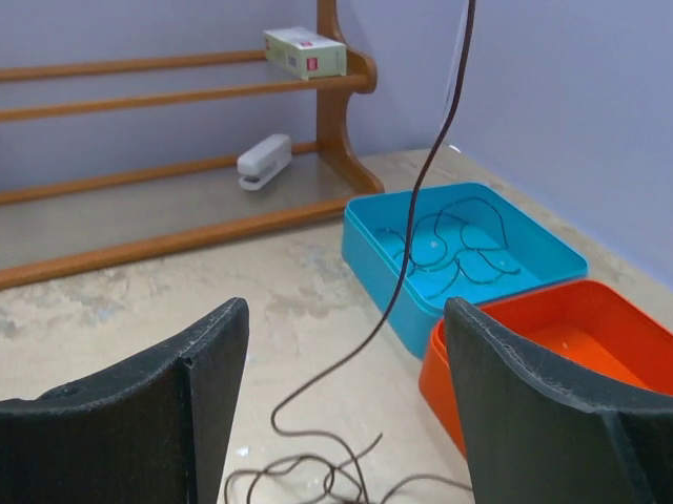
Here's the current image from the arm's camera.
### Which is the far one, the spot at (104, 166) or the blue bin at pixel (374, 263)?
The spot at (104, 166).

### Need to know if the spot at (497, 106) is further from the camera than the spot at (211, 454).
Yes.

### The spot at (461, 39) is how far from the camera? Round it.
0.74 m.

